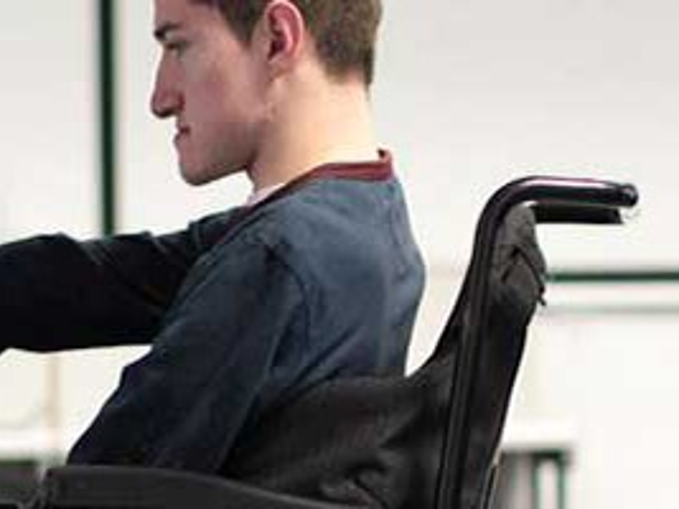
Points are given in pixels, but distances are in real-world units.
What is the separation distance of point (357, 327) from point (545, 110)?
148 inches

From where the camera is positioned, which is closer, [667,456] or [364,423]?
[364,423]

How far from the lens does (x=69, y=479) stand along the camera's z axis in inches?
73.7

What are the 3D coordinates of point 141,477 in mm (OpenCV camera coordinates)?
(-116, 131, 1869)

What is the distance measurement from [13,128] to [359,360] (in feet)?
12.0

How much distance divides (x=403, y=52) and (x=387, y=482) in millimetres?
3762

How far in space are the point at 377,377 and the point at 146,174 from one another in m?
3.69

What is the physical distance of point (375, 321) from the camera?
6.67ft

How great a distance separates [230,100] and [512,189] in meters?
0.22

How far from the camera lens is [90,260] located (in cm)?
218

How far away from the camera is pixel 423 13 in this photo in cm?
573

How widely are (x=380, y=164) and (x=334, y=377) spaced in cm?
17

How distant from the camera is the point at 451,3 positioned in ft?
18.8

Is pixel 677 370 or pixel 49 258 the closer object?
pixel 49 258

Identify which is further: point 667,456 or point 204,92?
point 667,456

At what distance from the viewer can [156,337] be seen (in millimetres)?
2083

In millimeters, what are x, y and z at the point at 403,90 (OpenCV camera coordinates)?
(115, -296, 5727)

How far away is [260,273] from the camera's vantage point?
6.37 ft

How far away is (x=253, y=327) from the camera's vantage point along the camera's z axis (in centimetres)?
194

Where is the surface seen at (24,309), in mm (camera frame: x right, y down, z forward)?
(-215, 37, 2169)

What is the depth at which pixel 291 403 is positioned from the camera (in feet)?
6.56
